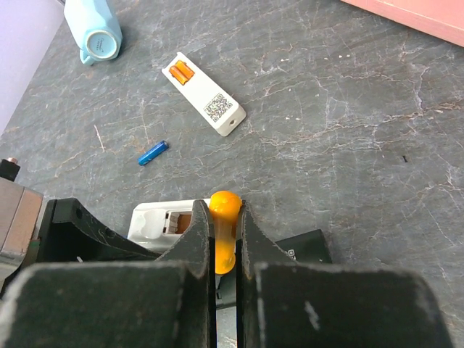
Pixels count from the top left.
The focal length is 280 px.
In this picture, how far from the camera is the blue battery at pixel x=162, y=146 in inches? Round it.

13

Could you tell me how far apart the blue battery at pixel x=162, y=146 and the white remote at pixel x=218, y=108 really are in inches? Round it.

3

Please tell me the depth of the white remote at pixel x=218, y=108 as seen from the camera. Answer in inches. Round it.

11

